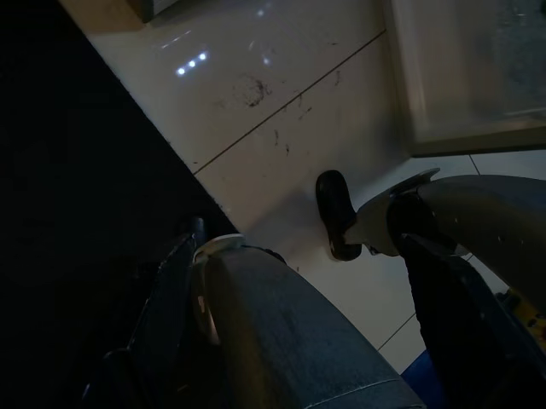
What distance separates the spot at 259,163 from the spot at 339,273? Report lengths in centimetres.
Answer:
29.4 cm
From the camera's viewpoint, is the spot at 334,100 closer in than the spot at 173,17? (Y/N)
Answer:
N
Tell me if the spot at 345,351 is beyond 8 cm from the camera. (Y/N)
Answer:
Y
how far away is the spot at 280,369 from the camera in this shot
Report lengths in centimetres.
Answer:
14.4 cm
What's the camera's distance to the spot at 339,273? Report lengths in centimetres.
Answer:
74.0 cm
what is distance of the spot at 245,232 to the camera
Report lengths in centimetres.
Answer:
67.3 cm
